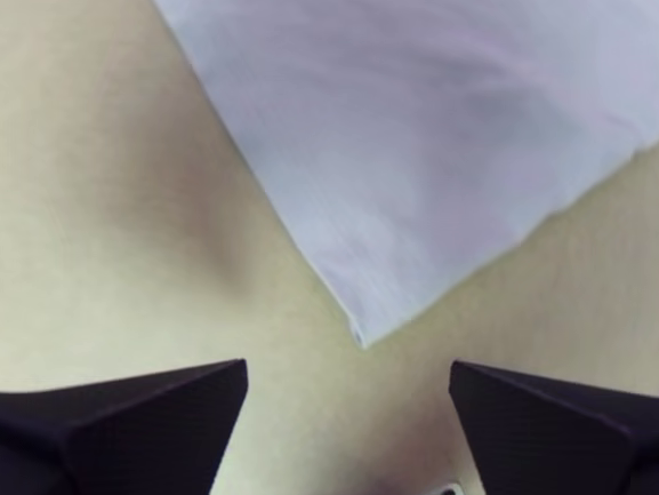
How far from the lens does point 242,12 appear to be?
0.425 feet

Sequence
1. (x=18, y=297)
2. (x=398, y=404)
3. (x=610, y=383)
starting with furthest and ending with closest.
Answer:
(x=610, y=383), (x=398, y=404), (x=18, y=297)

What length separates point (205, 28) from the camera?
0.417 ft

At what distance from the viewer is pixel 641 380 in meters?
0.212

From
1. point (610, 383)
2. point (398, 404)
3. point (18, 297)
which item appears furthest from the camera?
point (610, 383)

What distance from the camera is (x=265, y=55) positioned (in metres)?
0.134

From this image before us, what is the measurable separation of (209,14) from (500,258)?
6.30 inches

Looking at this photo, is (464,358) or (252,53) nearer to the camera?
(252,53)

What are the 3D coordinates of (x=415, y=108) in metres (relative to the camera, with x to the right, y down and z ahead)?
(0.034, -0.057, 0.150)

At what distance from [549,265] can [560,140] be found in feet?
0.212

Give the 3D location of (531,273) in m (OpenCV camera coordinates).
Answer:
(0.097, 0.012, 0.172)

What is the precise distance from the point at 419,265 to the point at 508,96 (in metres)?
0.091

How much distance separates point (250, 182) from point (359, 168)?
0.041 m

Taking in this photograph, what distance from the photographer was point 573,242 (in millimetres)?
178

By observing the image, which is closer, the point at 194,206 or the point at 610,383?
the point at 194,206

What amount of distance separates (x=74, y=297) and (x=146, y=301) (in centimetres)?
3.0

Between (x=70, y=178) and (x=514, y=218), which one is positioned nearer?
(x=70, y=178)

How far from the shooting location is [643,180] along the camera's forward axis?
192mm

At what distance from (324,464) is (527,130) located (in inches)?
7.06

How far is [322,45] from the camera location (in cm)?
13.9

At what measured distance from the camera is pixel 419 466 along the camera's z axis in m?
0.168

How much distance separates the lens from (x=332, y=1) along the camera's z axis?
0.137 metres

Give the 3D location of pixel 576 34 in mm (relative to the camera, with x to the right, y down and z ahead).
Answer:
(139, -125, 169)
